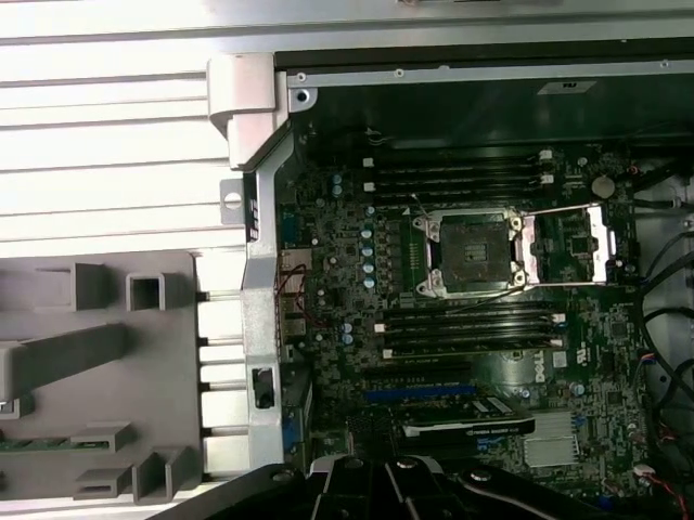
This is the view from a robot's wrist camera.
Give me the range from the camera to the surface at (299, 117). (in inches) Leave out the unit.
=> 8.8
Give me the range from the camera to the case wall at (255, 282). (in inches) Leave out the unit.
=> 8.4
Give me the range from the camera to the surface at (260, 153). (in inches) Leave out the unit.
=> 8.7
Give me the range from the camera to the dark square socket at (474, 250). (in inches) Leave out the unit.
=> 14.3
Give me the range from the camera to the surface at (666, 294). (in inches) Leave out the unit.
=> 15.0
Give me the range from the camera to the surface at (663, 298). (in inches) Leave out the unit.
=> 15.0
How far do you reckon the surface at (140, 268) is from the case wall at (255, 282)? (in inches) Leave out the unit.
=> 8.3
